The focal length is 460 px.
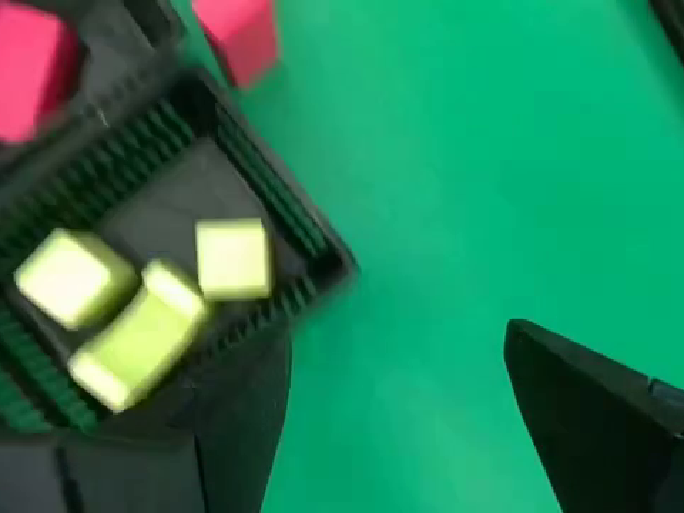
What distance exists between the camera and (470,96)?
0.246m

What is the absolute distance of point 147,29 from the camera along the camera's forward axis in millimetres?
205

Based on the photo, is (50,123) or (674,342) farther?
(674,342)

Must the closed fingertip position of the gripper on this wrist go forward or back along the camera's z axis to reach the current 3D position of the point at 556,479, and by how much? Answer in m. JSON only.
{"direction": "back", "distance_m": 0.027}

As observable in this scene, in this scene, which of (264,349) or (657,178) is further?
(657,178)

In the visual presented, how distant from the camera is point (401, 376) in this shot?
24.0cm

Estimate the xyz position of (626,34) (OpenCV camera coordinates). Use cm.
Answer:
(16.1, -12.6, 25.4)

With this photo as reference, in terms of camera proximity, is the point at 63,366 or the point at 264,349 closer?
the point at 264,349

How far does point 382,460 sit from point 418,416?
30mm

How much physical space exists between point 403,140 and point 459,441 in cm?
16.3

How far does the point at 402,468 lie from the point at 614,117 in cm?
22.6

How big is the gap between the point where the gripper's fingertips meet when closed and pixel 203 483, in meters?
0.060

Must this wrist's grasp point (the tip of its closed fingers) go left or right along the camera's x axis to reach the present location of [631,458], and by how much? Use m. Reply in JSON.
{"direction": "right", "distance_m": 0.026}

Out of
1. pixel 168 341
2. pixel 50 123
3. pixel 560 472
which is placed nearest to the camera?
pixel 560 472

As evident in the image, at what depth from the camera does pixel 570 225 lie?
0.818 feet

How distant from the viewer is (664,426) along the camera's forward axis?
0.187ft

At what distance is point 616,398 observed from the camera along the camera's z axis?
0.066 meters

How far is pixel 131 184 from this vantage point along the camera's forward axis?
0.728ft

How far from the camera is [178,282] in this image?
0.202 m

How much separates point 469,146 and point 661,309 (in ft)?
0.474

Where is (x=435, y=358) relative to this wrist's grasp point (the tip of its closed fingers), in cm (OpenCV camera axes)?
(3.6, 3.5, 13.3)

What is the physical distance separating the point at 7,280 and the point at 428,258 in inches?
8.02

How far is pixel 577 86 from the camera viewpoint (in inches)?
9.88

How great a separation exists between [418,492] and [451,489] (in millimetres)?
18

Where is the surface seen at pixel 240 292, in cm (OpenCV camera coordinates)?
(-4.5, 1.6, 20.4)

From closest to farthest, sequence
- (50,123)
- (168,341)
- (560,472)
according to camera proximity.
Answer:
(560,472), (50,123), (168,341)

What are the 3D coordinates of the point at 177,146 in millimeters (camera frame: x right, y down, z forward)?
(-78, -52, 219)
